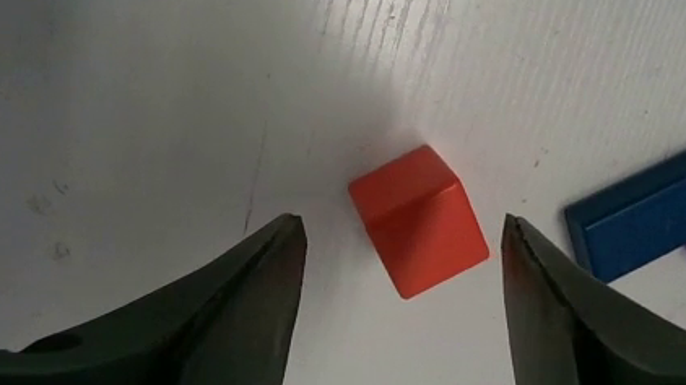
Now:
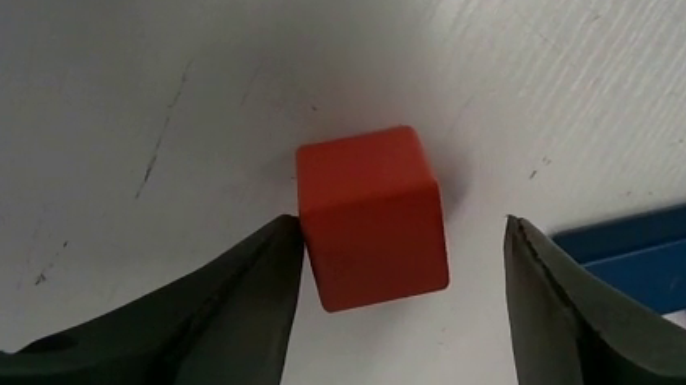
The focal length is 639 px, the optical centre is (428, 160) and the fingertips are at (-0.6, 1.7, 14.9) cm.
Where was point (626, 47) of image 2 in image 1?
[585, 50]
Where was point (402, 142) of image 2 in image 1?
[425, 157]
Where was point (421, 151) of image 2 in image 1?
[442, 161]
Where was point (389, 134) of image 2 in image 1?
[414, 153]
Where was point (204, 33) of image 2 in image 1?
[271, 109]
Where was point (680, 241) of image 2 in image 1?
[664, 189]
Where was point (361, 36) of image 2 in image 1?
[385, 86]
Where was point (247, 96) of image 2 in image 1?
[311, 148]
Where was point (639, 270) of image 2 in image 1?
[638, 219]
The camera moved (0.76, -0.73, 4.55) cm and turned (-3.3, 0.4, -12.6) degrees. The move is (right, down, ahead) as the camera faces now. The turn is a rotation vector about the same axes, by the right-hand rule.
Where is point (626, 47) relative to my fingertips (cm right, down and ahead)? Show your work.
Same point in image 1: (585, 50)
Lens distortion: small
Corrected for the turn = (585, 50) rotated by (3.3, -0.4, 12.6) degrees = (606, 49)
Parallax in x = 606 - 626 = -20 px
Pixels from centre = 606 - 428 = 178 px
Depth = (focal length · move right - pixels from centre · move ahead) / parallax = (639 · 0.76 - 178 · 4.55) / (-20) = (485.64 - 809.9) / (-20) = -324.26 / (-20) = 16.2 cm
Right of the camera = (x - centre x) · depth / focal length = (626 - 428) · 16.2 / 639 = 5.0 cm
Down from the camera = (y - centre y) · depth / focal length = (47 - 160) · 16.2 / 639 = -2.9 cm
From the fingertips = (right, down, depth) - fingertips = (5.0, -2.9, 16.2) - (-0.6, 1.7, 14.9) = (5.6, -4.6, 1.3) cm
Between the fingers? no
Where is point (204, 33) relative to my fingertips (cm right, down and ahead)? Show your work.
Same point in image 1: (271, 109)
Lens distortion: small
Corrected for the turn = (271, 109) rotated by (3.3, -0.4, 12.6) degrees = (284, 38)
Parallax in x = 284 - 204 = 80 px
Pixels from centre = 284 - 428 = -144 px
Depth = (focal length · move right - pixels from centre · move ahead) / parallax = (639 · 0.76 - (-144) · 4.55) / 80 = (485.64 - (-655.2)) / 80 = 1140.84 / 80 = 14.3 cm
Right of the camera = (x - centre x) · depth / focal length = (204 - 428) · 14.3 / 639 = -5.0 cm
Down from the camera = (y - centre y) · depth / focal length = (33 - 160) · 14.3 / 639 = -2.8 cm
From the fingertips = (right, down, depth) - fingertips = (-5.0, -2.8, 14.3) - (-0.6, 1.7, 14.9) = (-4.4, -4.5, -0.6) cm
Between the fingers? no
